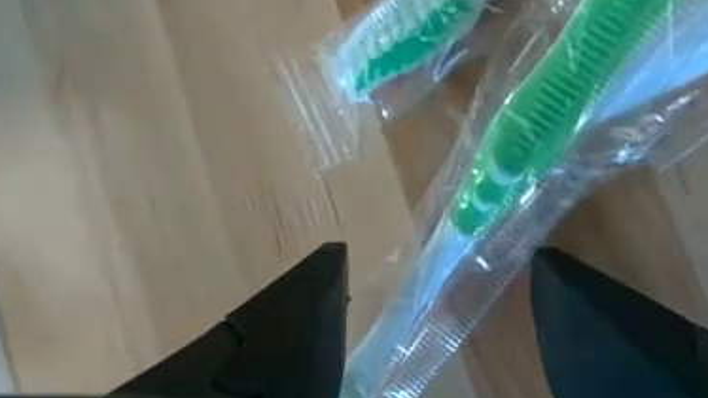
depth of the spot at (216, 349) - 6.9 cm
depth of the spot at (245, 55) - 14.0 cm
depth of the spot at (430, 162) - 12.0 cm
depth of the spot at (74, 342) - 16.8 cm
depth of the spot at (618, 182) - 10.5 cm
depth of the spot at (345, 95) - 12.8 cm
